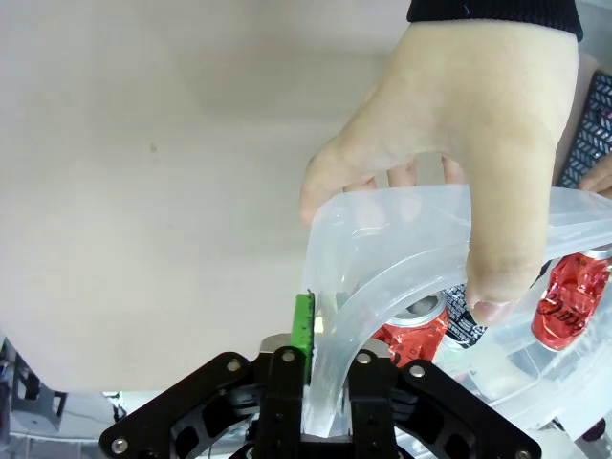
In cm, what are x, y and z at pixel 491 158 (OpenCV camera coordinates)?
(5.6, -2.3, 9.3)

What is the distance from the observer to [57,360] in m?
0.43

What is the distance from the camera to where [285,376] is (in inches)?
3.82

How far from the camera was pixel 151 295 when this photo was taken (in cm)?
40.0

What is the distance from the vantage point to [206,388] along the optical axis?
93 mm

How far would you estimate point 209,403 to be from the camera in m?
0.09

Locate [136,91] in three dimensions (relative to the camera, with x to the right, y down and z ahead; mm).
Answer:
(-150, -127, 264)

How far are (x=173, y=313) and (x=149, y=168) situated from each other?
0.21 metres

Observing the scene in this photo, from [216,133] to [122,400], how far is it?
2.040 ft

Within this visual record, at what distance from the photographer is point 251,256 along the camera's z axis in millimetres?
404

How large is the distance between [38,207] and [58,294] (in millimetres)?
130

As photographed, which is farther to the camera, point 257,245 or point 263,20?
point 257,245

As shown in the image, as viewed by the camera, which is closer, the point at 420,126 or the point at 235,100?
the point at 420,126

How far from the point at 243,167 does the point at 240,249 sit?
0.332 ft

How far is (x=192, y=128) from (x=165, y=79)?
0.175ft

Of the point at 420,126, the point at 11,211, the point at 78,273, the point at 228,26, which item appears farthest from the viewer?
the point at 78,273

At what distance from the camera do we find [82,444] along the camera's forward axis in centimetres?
225.5

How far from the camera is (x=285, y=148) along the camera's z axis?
1.100 ft

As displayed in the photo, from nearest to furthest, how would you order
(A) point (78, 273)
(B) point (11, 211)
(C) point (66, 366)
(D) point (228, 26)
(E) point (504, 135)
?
(E) point (504, 135) < (D) point (228, 26) < (B) point (11, 211) < (A) point (78, 273) < (C) point (66, 366)

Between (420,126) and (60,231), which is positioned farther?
(60,231)

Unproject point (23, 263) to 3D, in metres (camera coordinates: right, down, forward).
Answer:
(-0.346, 0.035, 0.323)

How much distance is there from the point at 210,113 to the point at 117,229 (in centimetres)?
16.2

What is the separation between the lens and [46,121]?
0.25 m
